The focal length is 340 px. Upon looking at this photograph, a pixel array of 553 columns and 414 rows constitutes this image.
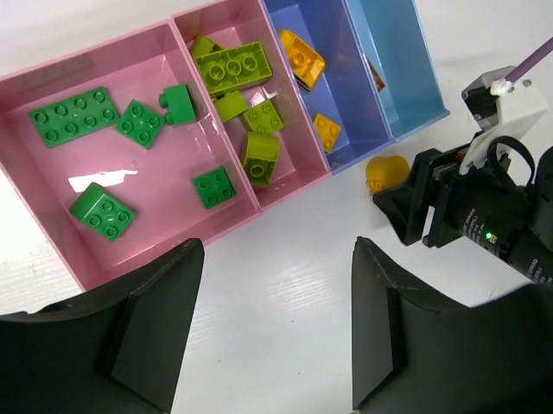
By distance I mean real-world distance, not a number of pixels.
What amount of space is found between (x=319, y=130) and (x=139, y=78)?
0.180 m

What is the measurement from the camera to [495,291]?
1.653 feet

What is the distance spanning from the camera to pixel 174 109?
0.958 feet

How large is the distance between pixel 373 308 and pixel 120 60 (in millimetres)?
288

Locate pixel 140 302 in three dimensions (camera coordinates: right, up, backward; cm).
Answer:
(-3.5, -2.4, -8.6)

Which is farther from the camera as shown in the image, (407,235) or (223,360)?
(223,360)

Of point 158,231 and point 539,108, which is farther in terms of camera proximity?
point 158,231

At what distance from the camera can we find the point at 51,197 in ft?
0.926

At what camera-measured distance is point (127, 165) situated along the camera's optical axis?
31.3 centimetres

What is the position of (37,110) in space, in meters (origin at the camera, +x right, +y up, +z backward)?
(-0.197, 0.082, -0.277)

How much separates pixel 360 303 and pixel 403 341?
4.7cm

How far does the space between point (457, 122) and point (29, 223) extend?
496mm

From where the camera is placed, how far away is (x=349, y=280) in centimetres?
41.4

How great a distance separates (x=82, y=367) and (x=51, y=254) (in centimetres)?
29.2

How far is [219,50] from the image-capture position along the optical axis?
1.013 feet

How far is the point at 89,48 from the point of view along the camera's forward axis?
0.235m

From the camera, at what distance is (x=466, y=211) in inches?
11.13

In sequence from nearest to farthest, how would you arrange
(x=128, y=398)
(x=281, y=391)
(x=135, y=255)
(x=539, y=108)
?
(x=128, y=398) → (x=539, y=108) → (x=135, y=255) → (x=281, y=391)

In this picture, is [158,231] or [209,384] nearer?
[158,231]

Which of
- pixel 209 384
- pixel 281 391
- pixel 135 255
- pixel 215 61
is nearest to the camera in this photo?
pixel 215 61

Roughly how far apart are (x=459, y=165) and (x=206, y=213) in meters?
0.234

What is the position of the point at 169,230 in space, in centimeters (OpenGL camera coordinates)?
(-10.5, -2.0, -33.2)

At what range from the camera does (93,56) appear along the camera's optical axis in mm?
248
